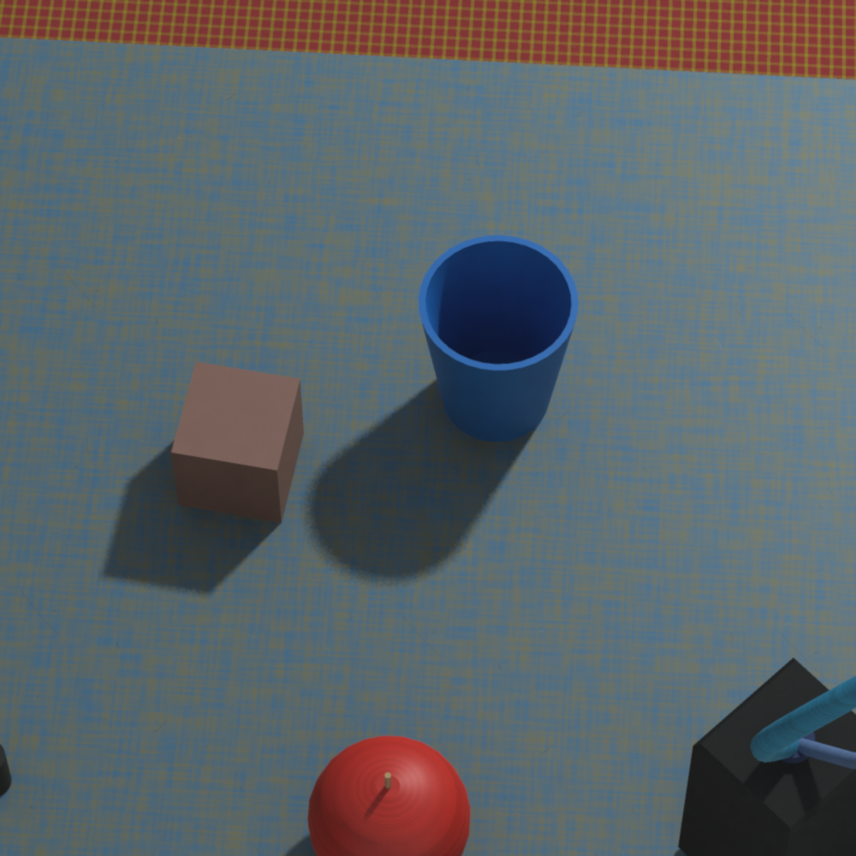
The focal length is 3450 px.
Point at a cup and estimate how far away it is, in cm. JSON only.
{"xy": [497, 324], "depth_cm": 150.6}
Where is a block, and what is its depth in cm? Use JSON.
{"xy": [238, 442], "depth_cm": 144.9}
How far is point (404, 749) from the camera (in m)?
1.37
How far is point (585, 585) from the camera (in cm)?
146.6
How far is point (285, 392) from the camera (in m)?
1.46
